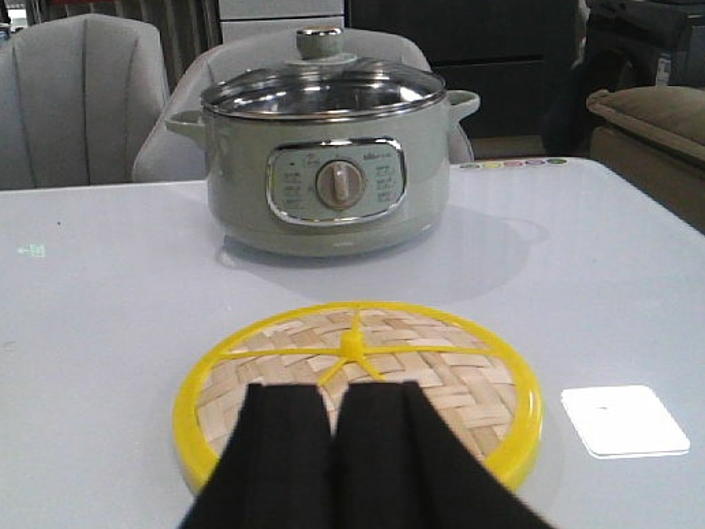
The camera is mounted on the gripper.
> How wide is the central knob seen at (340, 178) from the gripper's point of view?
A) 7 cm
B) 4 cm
B) 4 cm
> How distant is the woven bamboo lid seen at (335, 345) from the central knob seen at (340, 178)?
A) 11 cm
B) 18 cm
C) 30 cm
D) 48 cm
B) 18 cm
